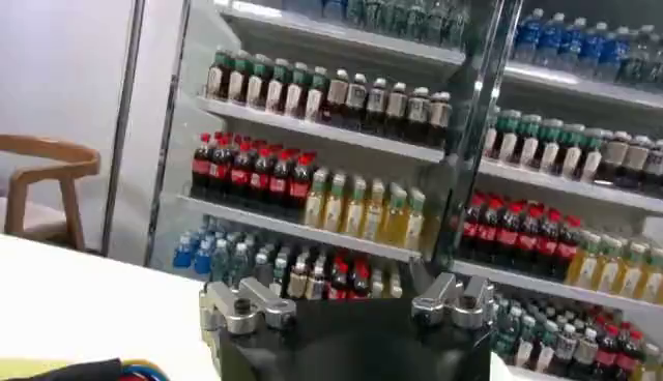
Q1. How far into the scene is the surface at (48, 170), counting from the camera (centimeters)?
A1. 119.9 centimeters.

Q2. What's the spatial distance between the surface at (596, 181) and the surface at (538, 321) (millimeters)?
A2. 540 millimeters.

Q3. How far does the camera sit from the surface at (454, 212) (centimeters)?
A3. 108.6 centimeters.

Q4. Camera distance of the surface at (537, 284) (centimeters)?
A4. 116.2 centimeters.

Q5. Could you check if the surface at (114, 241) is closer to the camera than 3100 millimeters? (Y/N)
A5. Y.

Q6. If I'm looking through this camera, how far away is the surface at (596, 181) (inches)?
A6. 47.0 inches.

